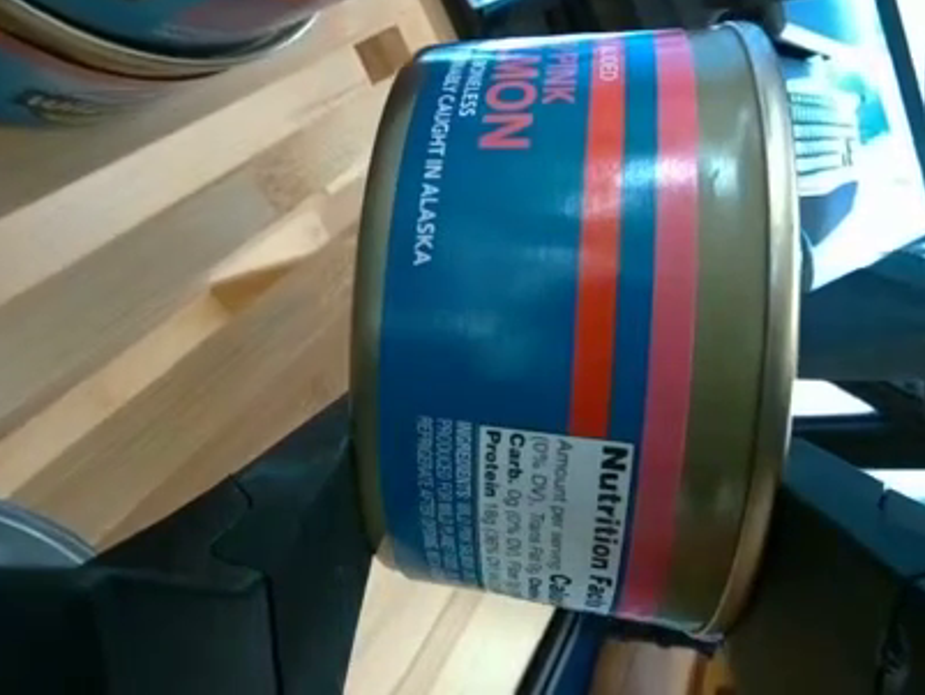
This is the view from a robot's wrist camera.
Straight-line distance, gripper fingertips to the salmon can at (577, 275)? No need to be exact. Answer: Around 4cm, I'd say.
